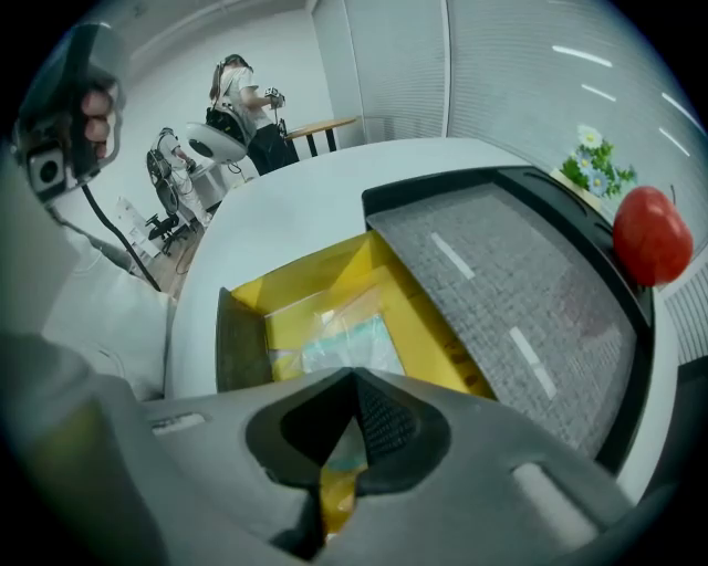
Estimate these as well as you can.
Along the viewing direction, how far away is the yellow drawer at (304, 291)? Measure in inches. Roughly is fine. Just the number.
6
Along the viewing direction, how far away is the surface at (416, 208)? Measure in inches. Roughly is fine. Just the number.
4
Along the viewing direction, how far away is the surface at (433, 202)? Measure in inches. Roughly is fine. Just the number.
4
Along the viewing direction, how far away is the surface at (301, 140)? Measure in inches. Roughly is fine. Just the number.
80
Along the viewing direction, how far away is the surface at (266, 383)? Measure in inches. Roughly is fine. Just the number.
4
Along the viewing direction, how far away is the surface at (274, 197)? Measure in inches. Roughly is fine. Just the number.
12
